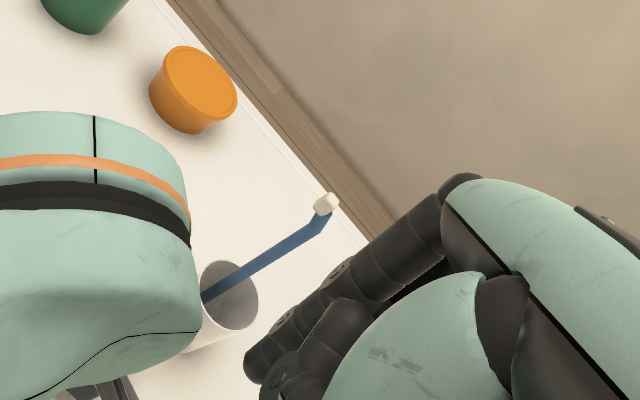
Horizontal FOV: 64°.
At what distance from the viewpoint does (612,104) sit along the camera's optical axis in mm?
2026

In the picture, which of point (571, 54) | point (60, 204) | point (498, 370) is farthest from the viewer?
point (571, 54)

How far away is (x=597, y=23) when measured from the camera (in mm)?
1906

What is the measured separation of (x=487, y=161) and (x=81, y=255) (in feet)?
7.678

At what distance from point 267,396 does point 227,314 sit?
41.6 centimetres

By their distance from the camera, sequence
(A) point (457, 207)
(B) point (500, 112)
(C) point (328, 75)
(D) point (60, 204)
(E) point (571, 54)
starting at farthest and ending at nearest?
(C) point (328, 75), (B) point (500, 112), (E) point (571, 54), (D) point (60, 204), (A) point (457, 207)

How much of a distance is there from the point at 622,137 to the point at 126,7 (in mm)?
2029

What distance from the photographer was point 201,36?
213.4 centimetres

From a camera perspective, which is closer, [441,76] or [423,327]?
[423,327]

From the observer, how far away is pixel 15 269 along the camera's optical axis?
0.114m

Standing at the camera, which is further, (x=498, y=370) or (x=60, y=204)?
(x=60, y=204)

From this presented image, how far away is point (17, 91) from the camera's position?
50.8 centimetres

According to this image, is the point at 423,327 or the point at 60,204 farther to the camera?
the point at 60,204

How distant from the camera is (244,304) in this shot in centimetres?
50.5

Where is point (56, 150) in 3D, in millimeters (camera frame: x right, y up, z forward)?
(-68, 13, 134)

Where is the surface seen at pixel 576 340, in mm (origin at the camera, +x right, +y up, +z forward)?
(31, -17, 62)

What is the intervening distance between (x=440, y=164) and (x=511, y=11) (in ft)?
2.351

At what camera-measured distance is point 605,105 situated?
203.6 centimetres

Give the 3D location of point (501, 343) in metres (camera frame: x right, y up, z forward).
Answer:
(0.025, -0.020, 0.072)

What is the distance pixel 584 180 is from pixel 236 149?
1.953m

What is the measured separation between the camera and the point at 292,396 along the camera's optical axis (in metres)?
0.105

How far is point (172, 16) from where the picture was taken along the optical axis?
2.424 ft

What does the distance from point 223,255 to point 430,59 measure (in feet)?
5.876
